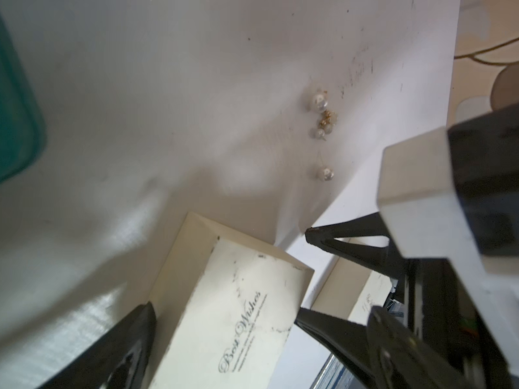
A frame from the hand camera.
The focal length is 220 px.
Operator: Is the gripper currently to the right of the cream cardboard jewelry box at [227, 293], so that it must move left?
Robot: Yes
